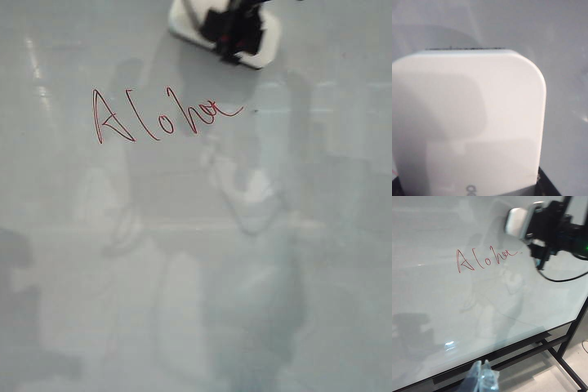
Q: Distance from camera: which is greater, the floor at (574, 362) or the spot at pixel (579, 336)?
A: The spot at pixel (579, 336)
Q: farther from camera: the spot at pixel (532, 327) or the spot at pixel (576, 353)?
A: The spot at pixel (576, 353)
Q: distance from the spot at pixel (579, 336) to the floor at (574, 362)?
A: 34.9 centimeters
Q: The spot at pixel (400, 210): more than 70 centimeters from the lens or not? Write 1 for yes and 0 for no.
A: 0
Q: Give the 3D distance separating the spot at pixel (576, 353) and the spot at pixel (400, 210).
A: 168.3 centimeters
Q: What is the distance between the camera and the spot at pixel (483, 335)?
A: 73.5 centimeters
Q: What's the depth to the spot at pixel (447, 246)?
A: 45.7 centimeters
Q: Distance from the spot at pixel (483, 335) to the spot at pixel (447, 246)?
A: 40.3 centimeters
